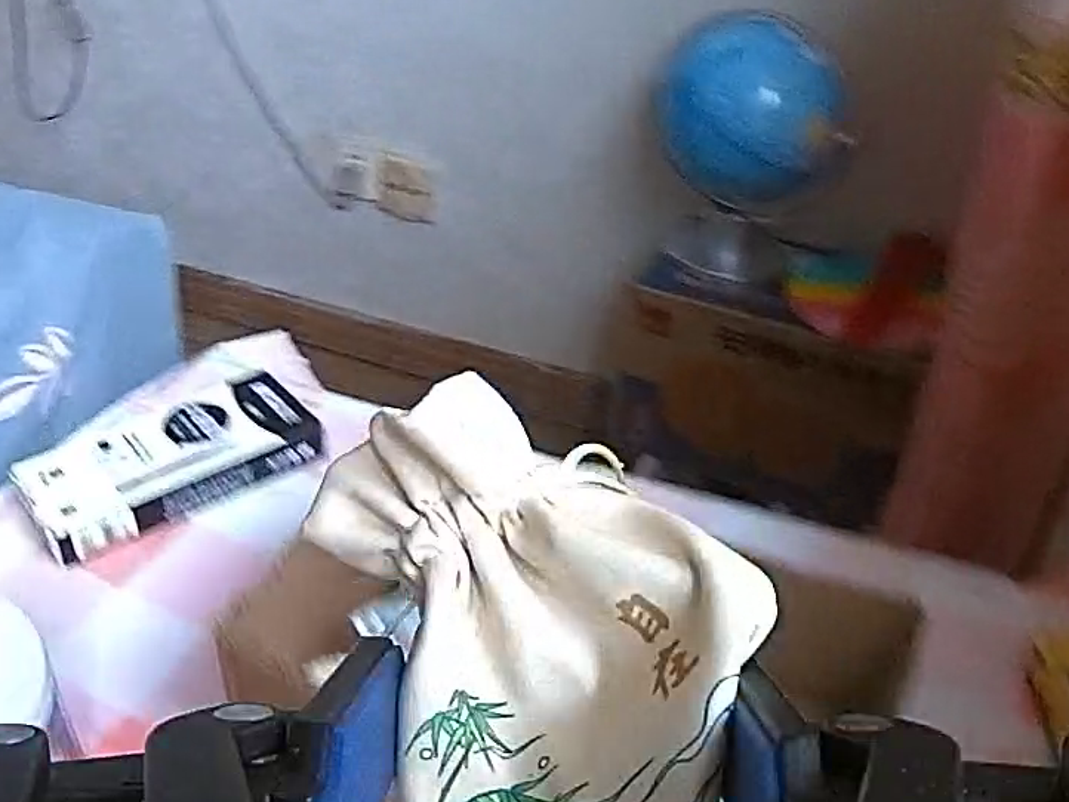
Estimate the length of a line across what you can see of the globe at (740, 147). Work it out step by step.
Real span ≈ 18.8 cm
Endpoints: (667, 156), (848, 136)
Span in the image = sqrt((848 - 667)^2 + (156 - 136)^2) = 182 px
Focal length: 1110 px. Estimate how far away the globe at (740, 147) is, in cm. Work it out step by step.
Distance = focal length * real span / span in the image = 1110 * 18.8 / 182 = 114.7 cm
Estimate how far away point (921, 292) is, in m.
1.150
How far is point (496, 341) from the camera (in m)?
1.551
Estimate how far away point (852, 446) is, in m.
1.120
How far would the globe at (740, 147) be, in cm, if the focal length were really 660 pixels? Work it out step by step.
Distance = focal length * real span / span in the image = 660 * 18.8 / 182 = 68.2 cm
